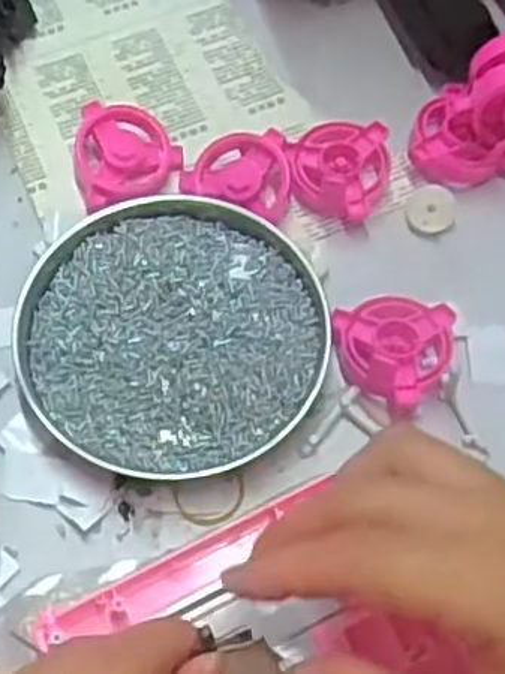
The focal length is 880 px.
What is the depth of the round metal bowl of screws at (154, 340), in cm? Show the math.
Opposite edges: (12, 338), (330, 338)
Actual size ~ 14.5 cm
Size in pixels = 330 - 12 = 318 px
Depth = focal length * actual size / size in pixels = 880 * 14.5 / 318 = 40.1 cm
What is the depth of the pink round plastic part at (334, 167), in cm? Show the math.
Opposite edges: (341, 121), (342, 224)
Actual size ~ 5.1 cm
Size in pixels = sqrt((342 - 341)**2 + (224 - 121)**2) = 103 px
Depth = focal length * actual size / size in pixels = 880 * 5.1 / 103 = 43.6 cm
